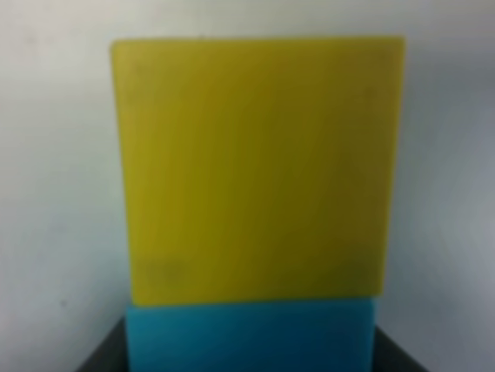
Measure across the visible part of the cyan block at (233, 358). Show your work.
True size ≈ 4.5 cm
Opposite edges: (128, 358), (371, 358)
Size in the image = 371 - 128 = 243 px
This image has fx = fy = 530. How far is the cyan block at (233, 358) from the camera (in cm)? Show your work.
Distance = focal length × true size / size in the image = 530 × 4.5 / 243 = 9.8 cm
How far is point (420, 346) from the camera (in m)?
0.115
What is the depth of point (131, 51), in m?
0.080
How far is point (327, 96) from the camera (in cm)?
8.5
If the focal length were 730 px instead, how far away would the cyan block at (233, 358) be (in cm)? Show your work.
Distance = focal length × true size / size in the image = 730 × 4.5 / 243 = 13.5 cm
